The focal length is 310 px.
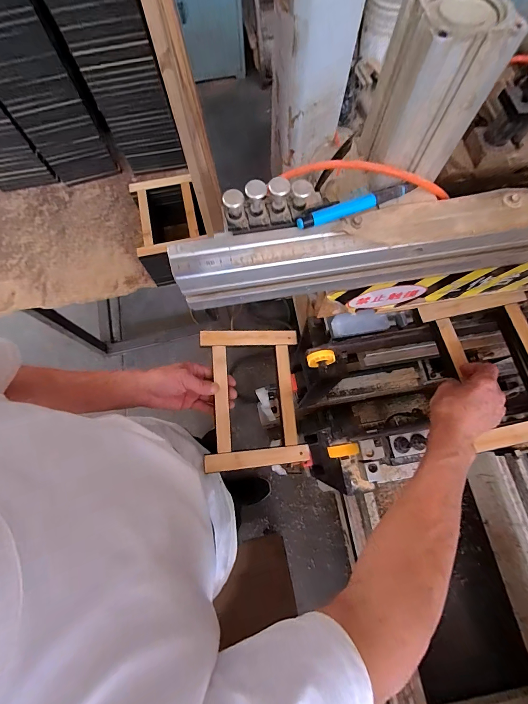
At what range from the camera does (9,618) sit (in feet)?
0.461

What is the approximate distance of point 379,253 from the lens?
308 mm

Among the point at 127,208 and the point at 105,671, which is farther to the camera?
the point at 127,208

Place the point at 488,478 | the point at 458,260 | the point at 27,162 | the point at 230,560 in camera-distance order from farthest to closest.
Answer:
the point at 488,478, the point at 27,162, the point at 230,560, the point at 458,260

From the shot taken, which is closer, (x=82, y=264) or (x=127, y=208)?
(x=82, y=264)

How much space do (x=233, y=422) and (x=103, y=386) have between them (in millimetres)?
1015

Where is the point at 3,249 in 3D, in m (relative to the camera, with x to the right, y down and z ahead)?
(-0.860, -0.337, 1.007)

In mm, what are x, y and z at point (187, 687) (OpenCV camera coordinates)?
(-45, 199, 181)

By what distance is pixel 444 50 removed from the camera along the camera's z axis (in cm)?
20.0

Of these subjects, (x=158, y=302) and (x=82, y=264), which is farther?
(x=158, y=302)

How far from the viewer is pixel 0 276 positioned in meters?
0.982

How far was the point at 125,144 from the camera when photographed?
40.72 inches

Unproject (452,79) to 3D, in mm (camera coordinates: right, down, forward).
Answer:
(136, -196, 219)

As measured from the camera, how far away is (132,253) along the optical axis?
98.4cm

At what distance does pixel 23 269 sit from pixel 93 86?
58.2cm

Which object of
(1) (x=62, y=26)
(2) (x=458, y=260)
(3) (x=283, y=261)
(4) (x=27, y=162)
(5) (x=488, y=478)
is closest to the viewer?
(3) (x=283, y=261)

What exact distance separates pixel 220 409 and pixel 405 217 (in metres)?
0.385

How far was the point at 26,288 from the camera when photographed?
0.968m

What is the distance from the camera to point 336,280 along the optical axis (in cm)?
34.8

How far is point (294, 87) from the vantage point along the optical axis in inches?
28.49

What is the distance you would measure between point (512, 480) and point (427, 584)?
1.193m

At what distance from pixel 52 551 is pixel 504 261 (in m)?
0.515

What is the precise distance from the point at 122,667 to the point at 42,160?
1.375 meters
